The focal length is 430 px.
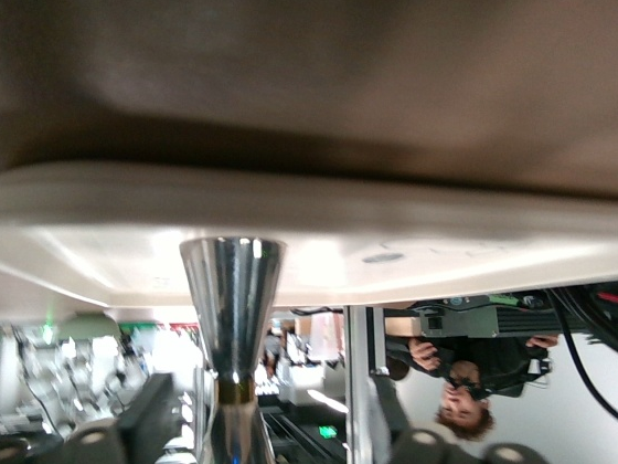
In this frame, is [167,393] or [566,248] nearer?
[566,248]

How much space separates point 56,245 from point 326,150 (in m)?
0.10

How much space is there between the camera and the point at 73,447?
104mm

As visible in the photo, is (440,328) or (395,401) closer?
(395,401)

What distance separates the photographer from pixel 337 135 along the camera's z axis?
77 millimetres

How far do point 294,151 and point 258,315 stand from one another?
0.07 meters

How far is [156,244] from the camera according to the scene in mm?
142

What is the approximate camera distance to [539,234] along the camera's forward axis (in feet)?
0.33

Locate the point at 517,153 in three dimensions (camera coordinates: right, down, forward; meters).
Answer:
(0.042, -0.016, 0.088)

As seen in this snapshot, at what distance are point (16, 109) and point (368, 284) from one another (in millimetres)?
294

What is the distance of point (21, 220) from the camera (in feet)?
0.23

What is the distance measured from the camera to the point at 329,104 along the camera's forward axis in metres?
0.07

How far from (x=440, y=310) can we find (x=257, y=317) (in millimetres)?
428

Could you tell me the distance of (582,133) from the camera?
0.262 feet

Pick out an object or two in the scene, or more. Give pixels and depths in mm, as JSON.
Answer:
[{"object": "cup", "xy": [231, 307], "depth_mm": 132}]

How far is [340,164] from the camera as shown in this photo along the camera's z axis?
0.289 ft

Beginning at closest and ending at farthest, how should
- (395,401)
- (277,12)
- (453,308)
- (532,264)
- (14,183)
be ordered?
1. (277,12)
2. (14,183)
3. (395,401)
4. (532,264)
5. (453,308)

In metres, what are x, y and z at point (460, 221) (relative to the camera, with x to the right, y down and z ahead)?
(0.033, -0.002, 0.093)
